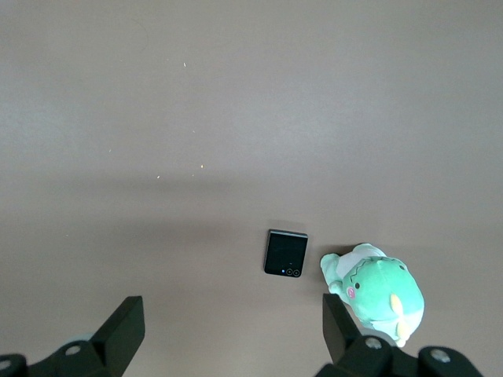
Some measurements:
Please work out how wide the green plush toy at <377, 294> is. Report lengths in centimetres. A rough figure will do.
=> 10 cm or so.
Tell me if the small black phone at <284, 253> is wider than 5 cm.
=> yes
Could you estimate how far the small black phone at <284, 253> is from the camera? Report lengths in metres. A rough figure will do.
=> Roughly 0.56 m from the viewpoint.
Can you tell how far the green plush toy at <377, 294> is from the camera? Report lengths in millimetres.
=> Approximately 401 mm.
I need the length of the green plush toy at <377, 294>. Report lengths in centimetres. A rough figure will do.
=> 15 cm, roughly.
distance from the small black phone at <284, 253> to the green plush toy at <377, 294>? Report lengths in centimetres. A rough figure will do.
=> I'd say 19 cm.
